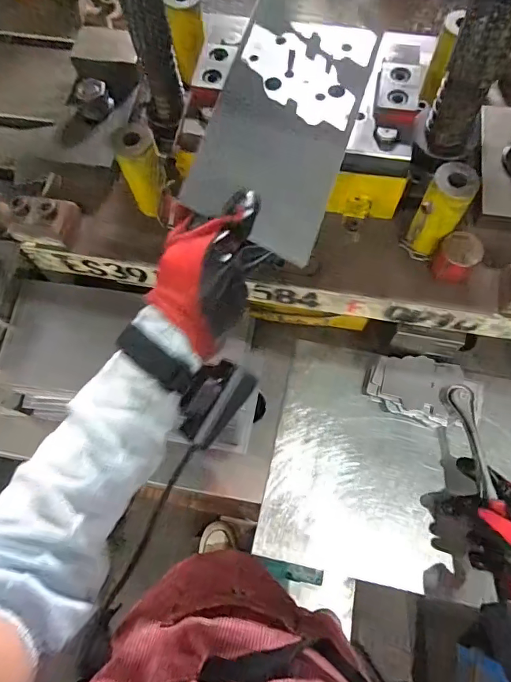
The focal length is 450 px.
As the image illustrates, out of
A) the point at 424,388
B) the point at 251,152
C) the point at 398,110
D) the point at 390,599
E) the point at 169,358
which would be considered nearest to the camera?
the point at 169,358

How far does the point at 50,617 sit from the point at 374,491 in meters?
0.359

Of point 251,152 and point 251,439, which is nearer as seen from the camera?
point 251,152

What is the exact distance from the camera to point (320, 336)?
1.908 ft

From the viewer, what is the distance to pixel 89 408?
0.321 metres

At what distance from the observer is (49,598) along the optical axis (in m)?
0.278

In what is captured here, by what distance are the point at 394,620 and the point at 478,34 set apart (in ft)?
4.337

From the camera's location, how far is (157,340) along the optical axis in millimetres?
323

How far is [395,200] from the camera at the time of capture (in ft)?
1.511

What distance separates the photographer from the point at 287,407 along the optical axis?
1.829ft

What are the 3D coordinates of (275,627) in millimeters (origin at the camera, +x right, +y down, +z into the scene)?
(20, 284, 451)

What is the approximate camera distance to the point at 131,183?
464mm

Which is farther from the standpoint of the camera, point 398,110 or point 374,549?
point 374,549

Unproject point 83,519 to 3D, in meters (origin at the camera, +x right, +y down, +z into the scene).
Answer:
(-0.112, 0.117, 0.300)

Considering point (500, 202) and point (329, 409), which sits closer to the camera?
point (500, 202)

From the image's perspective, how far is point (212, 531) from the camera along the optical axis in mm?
1243

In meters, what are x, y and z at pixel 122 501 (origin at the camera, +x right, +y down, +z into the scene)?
(-0.099, 0.120, 0.342)

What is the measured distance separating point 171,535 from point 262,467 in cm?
76.3

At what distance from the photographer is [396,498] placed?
51.9 centimetres

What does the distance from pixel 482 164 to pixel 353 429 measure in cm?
33.3

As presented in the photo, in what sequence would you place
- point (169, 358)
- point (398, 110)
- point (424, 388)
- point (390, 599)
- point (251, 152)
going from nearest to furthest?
point (169, 358) → point (251, 152) → point (398, 110) → point (424, 388) → point (390, 599)

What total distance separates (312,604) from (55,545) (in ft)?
3.582

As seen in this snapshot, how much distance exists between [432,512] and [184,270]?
0.393 meters
